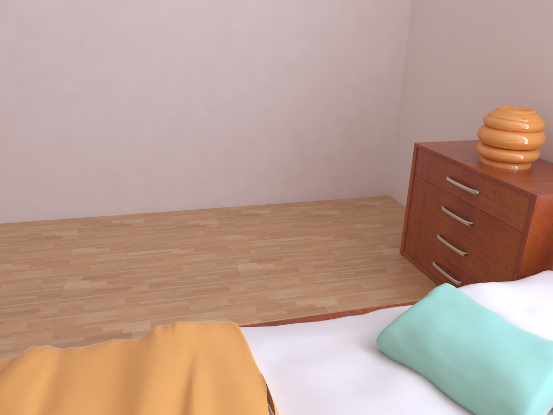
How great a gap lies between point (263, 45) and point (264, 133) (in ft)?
1.79

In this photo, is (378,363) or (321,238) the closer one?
(378,363)

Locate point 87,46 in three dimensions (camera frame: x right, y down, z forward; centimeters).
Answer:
(-105, -89, 265)

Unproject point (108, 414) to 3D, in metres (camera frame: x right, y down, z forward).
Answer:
(-0.38, 0.47, 1.08)

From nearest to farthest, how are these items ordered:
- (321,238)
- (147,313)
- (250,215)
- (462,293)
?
(462,293), (147,313), (321,238), (250,215)

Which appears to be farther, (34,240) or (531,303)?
(34,240)

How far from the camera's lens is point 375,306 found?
6.98 feet

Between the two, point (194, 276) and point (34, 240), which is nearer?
point (194, 276)

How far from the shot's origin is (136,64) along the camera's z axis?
2.75m

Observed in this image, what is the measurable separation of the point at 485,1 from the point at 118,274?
2288 mm

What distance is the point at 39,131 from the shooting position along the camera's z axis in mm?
2733

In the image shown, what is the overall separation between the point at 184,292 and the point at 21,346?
677 millimetres

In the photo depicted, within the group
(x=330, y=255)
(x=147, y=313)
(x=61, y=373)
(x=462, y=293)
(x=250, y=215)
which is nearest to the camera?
(x=61, y=373)

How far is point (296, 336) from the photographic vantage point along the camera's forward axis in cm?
138

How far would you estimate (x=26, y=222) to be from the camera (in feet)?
9.42

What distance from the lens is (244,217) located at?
3.05 m

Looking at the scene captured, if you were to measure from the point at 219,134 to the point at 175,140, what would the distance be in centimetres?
27

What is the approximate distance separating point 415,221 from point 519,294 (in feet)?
3.30

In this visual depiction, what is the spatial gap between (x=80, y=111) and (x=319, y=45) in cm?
149

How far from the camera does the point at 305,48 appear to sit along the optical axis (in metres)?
2.98

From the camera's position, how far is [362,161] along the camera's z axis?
3374mm

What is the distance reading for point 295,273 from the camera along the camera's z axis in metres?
2.39

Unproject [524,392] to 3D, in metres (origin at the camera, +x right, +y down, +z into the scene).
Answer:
(0.55, 0.41, 1.07)
